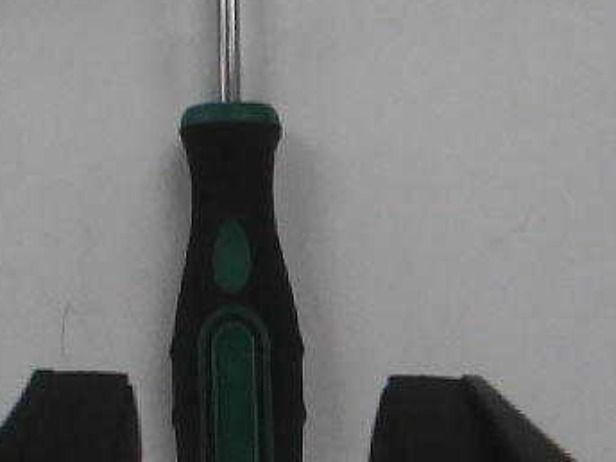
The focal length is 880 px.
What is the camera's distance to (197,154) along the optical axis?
20.8 centimetres

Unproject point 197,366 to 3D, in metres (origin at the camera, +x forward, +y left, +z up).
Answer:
(0.203, 0.025, -0.031)

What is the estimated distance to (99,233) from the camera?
0.230 metres

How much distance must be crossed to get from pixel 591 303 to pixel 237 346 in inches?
3.70

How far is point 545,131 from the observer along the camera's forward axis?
0.233 m

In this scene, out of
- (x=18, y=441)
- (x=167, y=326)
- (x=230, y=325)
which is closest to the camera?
(x=18, y=441)

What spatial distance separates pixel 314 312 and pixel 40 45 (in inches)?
3.98

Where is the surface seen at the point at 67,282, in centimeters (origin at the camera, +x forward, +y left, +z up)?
(23.0, 6.3, -1.3)

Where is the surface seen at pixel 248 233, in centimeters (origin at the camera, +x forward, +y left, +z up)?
(20.5, 1.4, -0.1)

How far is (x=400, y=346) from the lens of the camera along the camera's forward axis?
0.232 meters

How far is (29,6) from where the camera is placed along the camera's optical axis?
23.1 cm

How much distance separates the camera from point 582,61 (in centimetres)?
23.4

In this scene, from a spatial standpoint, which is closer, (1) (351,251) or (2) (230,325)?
(2) (230,325)

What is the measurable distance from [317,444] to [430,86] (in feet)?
0.320

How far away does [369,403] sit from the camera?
232 millimetres

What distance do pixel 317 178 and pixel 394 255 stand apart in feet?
0.093

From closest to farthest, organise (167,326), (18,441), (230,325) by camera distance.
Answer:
(18,441)
(230,325)
(167,326)

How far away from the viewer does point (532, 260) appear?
0.233 m

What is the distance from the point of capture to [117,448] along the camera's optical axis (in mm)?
95

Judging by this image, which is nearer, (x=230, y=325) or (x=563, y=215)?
(x=230, y=325)

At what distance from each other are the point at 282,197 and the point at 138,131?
42mm

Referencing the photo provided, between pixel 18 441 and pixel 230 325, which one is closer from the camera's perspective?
pixel 18 441
